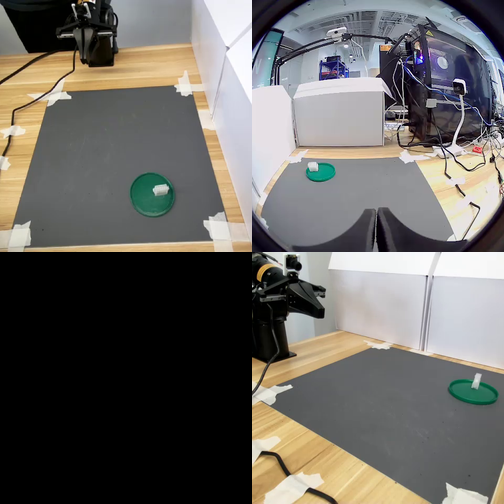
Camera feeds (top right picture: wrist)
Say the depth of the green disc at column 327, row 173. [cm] ~34.7 cm
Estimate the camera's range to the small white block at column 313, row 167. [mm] ~349 mm
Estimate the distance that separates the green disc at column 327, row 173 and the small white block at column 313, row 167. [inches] ~1.8 in
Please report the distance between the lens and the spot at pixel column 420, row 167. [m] ~0.374 m
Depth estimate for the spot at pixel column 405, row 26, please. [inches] ~136.3 in
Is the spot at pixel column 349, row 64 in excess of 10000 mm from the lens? no
